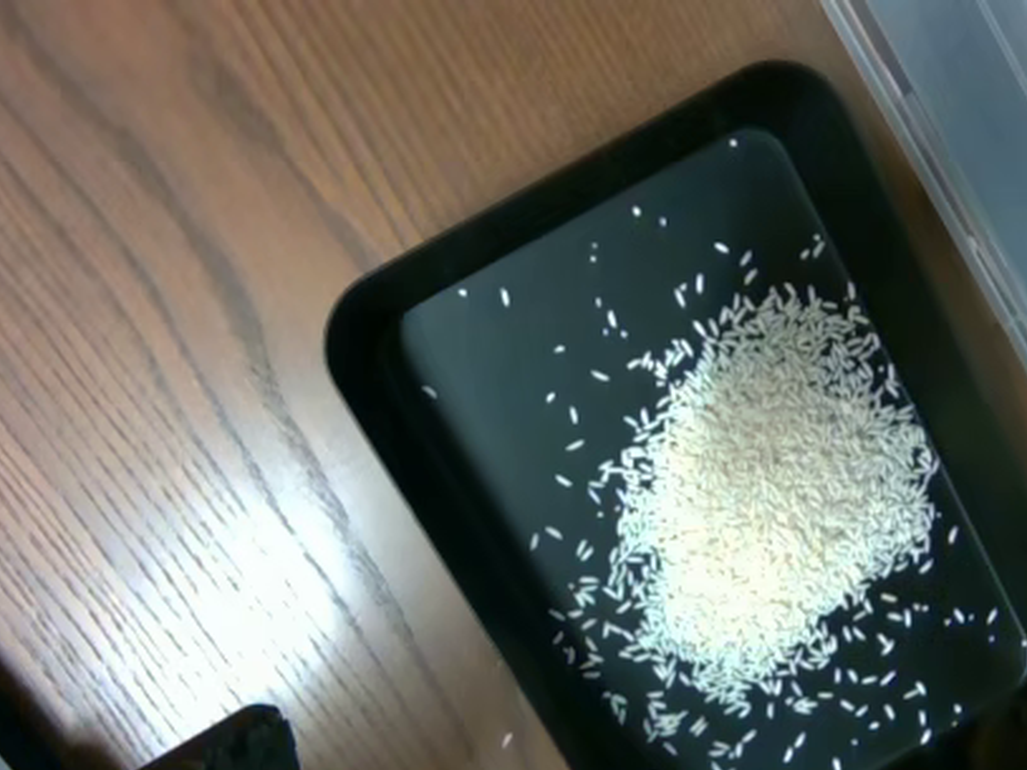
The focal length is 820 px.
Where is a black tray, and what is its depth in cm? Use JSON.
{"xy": [745, 167], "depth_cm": 30.0}
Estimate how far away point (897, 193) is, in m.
0.305
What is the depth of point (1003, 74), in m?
0.242
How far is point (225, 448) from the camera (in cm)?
29.7
